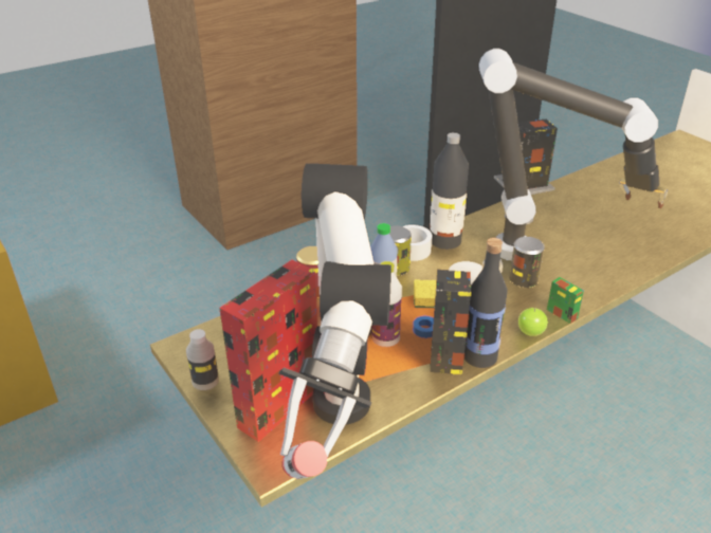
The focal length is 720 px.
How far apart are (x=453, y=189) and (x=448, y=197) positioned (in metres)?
0.025

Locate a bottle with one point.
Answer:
[305, 460]

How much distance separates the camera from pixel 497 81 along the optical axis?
5.264 ft

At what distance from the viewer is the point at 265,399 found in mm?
1357

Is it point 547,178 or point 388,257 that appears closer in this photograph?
point 388,257

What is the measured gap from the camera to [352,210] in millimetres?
1109

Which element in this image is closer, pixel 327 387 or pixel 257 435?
pixel 327 387

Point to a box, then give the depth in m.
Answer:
(565, 299), 1.653 m

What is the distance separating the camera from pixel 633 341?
2.782 meters

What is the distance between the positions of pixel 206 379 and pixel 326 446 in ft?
1.936

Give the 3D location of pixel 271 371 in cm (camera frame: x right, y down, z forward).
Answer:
(-15.5, 19.5, 134.1)

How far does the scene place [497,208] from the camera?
2.099 m

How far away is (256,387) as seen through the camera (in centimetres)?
132.1

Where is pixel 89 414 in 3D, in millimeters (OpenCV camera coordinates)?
(-910, 505, 2503)

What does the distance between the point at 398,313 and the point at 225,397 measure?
404mm

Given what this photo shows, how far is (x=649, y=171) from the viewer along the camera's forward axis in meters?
1.713

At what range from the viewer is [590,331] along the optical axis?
2.830 m

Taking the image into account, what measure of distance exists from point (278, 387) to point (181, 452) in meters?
1.130
